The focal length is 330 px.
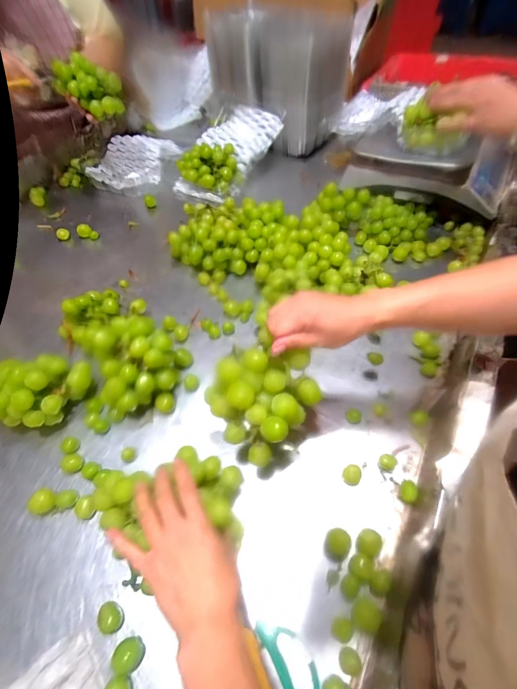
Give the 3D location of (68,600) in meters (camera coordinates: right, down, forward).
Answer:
(-0.209, 0.282, 0.362)

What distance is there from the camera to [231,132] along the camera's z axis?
2.579 ft

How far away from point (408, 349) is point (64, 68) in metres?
0.83

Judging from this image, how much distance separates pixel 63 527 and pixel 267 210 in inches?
23.08

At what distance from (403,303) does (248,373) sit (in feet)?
0.58

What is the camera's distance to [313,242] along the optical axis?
0.60 meters

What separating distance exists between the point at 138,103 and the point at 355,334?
1.20m

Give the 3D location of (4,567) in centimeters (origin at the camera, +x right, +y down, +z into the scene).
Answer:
(-29.9, 26.2, 38.8)

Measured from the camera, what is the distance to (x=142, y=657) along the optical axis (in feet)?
1.08

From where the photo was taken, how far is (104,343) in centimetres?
45.2

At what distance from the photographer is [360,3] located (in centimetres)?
109.5

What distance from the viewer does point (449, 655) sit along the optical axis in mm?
167

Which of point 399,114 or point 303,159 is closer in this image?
point 399,114

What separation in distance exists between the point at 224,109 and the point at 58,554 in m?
0.90

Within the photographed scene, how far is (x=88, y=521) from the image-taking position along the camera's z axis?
407 mm

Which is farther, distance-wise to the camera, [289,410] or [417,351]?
[417,351]

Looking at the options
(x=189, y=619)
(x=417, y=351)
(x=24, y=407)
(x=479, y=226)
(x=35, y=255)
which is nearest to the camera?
(x=189, y=619)

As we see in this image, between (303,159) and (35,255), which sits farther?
(303,159)

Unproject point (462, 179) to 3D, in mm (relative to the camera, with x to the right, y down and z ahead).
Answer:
(413, -333, 667)

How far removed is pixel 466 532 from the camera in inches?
7.03

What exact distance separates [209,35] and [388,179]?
54.1 centimetres

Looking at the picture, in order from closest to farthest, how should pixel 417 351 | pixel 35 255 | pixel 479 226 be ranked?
1. pixel 417 351
2. pixel 479 226
3. pixel 35 255

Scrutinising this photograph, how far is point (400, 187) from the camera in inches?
27.89
